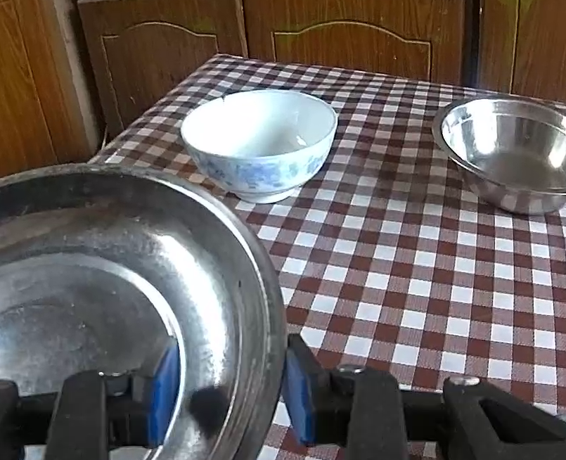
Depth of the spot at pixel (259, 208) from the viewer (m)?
0.439 metres
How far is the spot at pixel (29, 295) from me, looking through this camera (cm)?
19.5 centimetres
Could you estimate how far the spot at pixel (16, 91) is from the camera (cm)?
97.4 centimetres
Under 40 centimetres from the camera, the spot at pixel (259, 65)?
Nope
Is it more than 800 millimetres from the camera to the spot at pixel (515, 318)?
Nope
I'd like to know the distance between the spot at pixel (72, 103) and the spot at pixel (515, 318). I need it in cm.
100.5 centimetres
